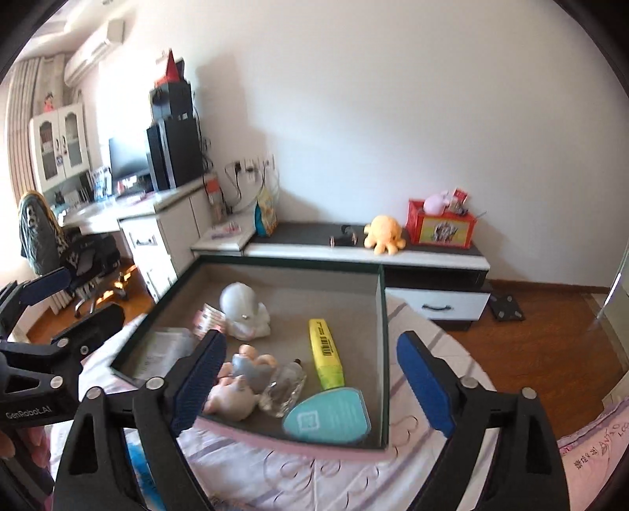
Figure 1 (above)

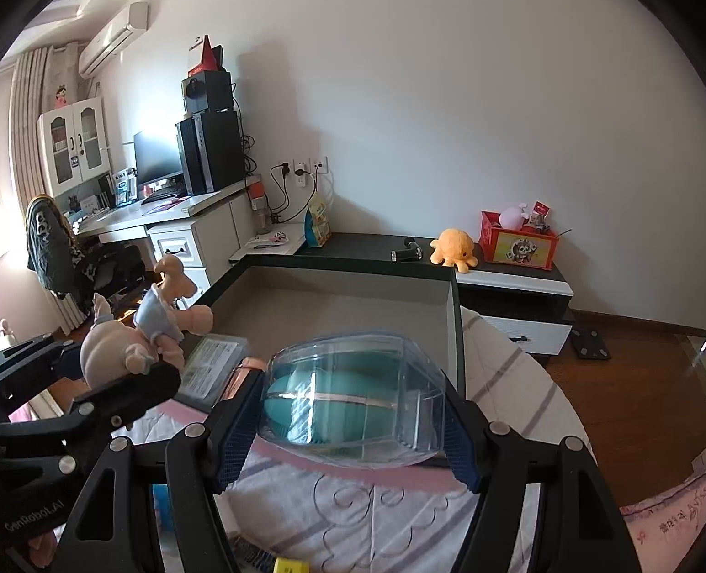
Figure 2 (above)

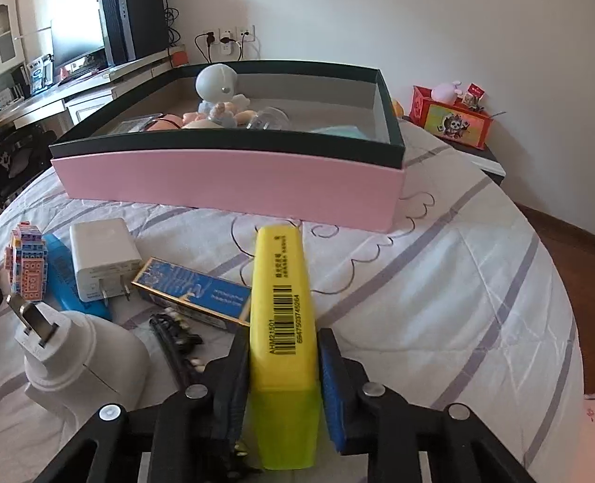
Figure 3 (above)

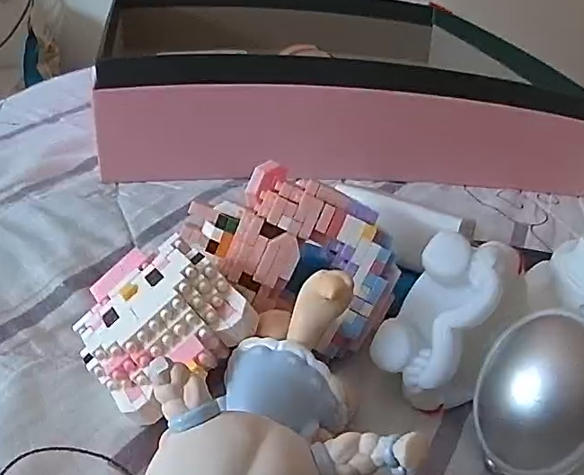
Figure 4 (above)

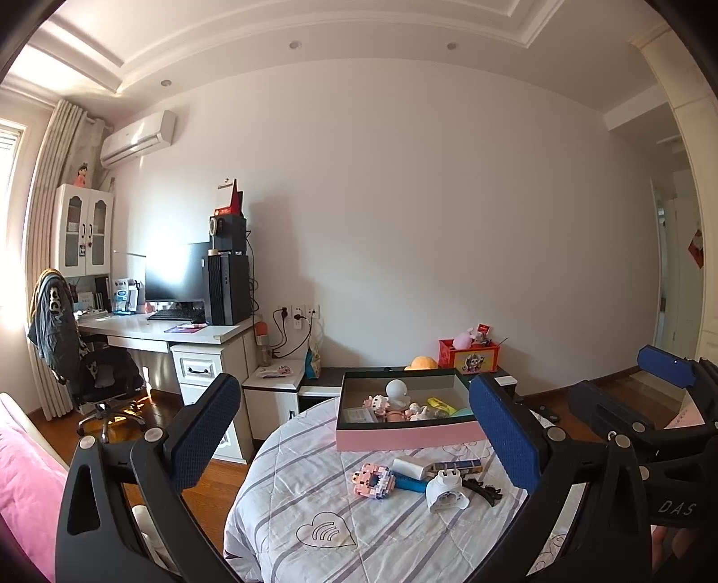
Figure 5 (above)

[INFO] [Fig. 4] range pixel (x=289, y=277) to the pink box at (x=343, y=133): 12.5 centimeters
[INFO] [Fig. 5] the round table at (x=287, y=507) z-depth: 27.8 centimeters
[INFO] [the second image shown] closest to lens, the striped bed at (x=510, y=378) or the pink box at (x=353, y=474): the pink box
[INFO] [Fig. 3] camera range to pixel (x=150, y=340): 12.2 centimeters
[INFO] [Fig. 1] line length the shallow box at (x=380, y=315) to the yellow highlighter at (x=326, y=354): 7.3 centimeters
